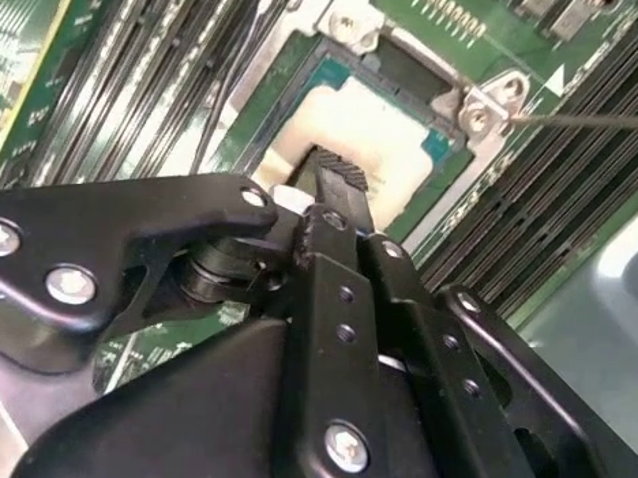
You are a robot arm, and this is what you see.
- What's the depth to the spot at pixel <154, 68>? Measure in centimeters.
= 14.4
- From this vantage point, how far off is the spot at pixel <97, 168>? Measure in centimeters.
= 15.6
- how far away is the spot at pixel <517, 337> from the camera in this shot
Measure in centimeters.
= 12.2
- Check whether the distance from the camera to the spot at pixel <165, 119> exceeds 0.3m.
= Nope
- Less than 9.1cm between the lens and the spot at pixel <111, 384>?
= Nope
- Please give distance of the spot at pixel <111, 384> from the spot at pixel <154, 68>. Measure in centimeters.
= 11.9
